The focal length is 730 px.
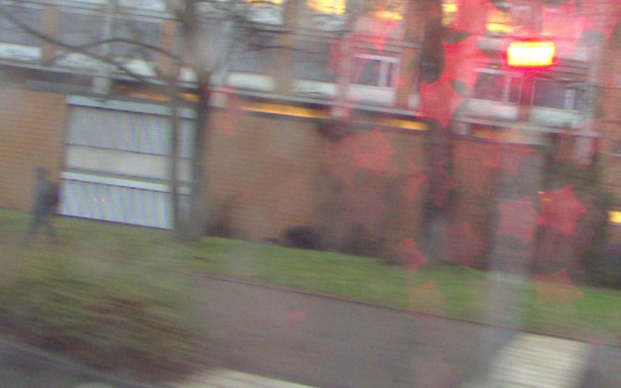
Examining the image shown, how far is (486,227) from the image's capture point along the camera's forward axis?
1064 inches

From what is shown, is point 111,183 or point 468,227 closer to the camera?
point 468,227

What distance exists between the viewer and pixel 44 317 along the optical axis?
290 inches

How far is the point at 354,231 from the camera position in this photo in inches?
1097

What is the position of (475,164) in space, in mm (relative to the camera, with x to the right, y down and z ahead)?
(6224, -1056, 27121)

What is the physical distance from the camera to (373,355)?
27.9ft

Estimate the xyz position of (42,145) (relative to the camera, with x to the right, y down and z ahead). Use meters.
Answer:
(-10.65, -1.83, 30.30)

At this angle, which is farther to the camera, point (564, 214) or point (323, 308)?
point (564, 214)

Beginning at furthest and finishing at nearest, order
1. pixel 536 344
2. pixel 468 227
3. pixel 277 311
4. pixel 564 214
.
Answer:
pixel 468 227 > pixel 564 214 > pixel 277 311 > pixel 536 344

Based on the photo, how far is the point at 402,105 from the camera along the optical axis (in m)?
40.8

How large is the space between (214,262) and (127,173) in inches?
574

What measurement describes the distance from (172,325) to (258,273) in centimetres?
745

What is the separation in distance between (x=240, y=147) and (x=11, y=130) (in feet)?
31.1

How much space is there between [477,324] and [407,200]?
1616cm

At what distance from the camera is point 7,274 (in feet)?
24.7

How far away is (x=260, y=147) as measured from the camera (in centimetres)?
2866

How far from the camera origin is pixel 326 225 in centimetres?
2648

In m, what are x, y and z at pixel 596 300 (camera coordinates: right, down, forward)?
(6.97, 2.48, 17.29)

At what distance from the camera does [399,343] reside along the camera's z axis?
9457 millimetres

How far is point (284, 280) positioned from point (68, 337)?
22.9 ft

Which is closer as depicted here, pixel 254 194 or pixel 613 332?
pixel 613 332

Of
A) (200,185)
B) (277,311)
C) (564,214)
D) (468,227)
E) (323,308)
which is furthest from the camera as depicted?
(468,227)

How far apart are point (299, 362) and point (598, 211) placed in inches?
679
